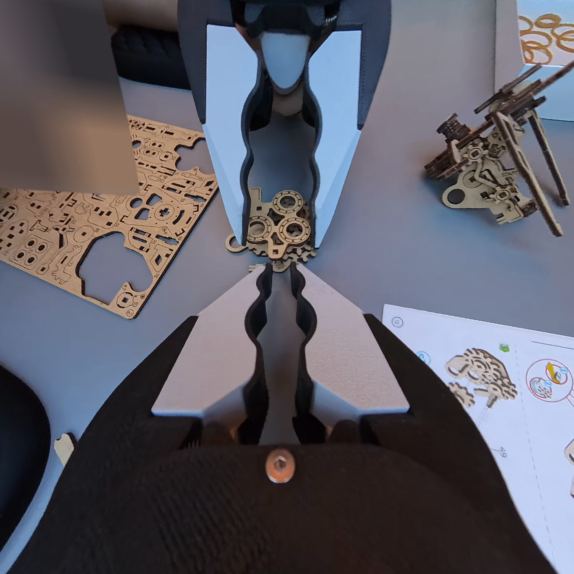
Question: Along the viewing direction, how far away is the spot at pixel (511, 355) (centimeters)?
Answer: 14.0cm from the camera.

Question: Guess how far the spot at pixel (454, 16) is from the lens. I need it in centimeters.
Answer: It's about 26.7cm away.

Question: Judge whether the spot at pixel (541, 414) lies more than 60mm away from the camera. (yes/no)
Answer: yes

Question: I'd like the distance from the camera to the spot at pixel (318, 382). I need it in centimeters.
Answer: The depth is 7.1cm.

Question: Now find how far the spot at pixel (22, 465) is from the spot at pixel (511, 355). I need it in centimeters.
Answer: Roughly 26.2cm.

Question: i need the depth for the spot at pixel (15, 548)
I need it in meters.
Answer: 0.123m or so.

